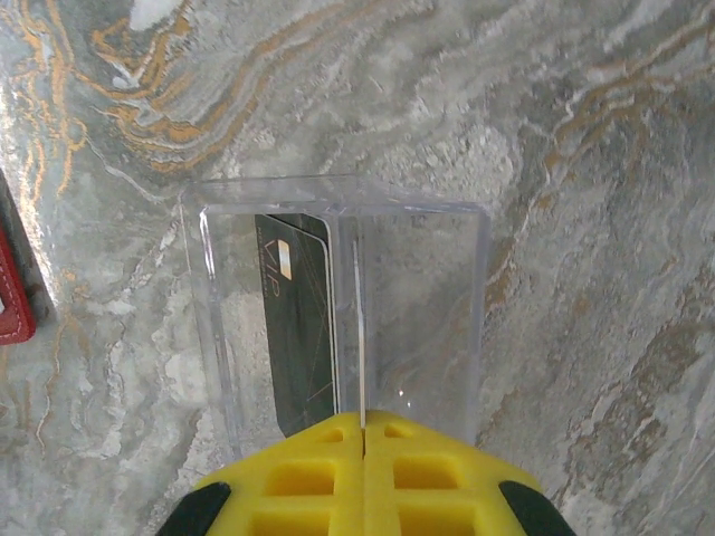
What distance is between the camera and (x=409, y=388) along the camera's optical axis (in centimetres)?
18.1

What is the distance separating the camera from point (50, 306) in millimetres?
155

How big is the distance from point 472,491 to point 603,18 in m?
0.159

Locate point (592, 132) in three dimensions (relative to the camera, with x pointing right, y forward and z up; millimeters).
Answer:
(85, 157, 50)

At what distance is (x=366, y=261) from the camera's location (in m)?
0.162

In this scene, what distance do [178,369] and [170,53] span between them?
0.366ft

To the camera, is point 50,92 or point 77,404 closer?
point 50,92

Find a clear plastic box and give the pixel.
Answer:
(447,223)

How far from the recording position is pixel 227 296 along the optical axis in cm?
16.1

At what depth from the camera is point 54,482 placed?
177mm

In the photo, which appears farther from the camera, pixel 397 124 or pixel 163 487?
pixel 163 487

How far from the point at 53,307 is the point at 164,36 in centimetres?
10.2

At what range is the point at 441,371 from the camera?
181 mm

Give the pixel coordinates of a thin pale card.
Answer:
(361, 360)

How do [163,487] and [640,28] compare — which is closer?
[640,28]

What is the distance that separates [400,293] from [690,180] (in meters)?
0.121

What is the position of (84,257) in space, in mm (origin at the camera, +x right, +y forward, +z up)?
(-96, 151, 4)

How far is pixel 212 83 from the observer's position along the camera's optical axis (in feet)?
0.457

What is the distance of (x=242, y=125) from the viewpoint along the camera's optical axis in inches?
5.67
